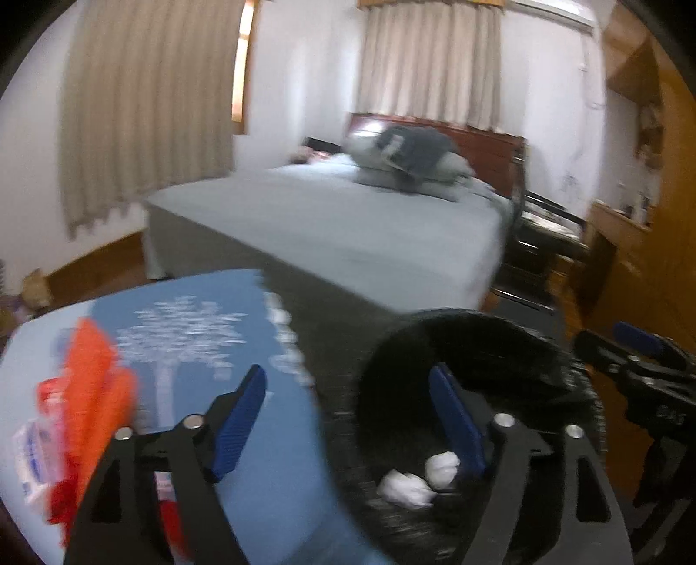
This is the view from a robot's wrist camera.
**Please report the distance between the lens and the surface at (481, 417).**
about 75 millimetres

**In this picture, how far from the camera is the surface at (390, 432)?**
about 309 millimetres

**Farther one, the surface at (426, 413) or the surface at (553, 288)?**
the surface at (553, 288)

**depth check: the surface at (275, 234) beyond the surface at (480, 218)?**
no

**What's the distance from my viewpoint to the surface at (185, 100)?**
about 1311 millimetres

